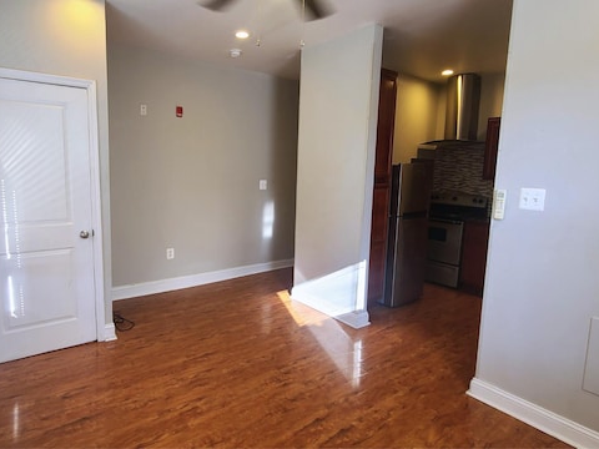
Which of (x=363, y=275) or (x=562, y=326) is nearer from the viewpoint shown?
(x=562, y=326)

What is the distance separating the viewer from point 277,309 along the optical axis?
3.75 meters

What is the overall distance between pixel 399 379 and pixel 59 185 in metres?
2.66

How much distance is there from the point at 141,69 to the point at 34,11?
4.32ft

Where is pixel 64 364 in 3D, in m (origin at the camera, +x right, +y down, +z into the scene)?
(-1.61, 0.96, 2.51)

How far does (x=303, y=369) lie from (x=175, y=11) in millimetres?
2741

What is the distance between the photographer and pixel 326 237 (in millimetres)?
3673

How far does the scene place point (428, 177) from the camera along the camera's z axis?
4.06 metres

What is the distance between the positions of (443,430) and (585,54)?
1985 millimetres

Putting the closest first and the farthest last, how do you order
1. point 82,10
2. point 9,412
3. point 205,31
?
point 9,412
point 82,10
point 205,31

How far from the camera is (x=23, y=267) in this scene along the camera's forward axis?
2502 millimetres

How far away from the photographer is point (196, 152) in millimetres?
4186

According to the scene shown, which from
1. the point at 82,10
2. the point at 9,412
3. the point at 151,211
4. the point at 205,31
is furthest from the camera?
the point at 151,211

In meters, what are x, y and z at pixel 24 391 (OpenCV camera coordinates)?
(-1.66, 1.01, 2.19)

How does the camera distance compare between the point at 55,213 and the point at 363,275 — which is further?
the point at 363,275

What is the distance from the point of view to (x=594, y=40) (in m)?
1.93

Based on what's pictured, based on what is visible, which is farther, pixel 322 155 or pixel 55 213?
pixel 322 155

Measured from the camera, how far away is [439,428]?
213cm

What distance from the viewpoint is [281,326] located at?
133 inches

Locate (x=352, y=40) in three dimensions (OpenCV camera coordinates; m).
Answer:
(0.43, -1.54, 3.29)

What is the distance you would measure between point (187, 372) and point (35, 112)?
6.59 ft

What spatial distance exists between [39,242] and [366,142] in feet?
8.50

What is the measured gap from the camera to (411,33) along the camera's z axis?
11.0 feet
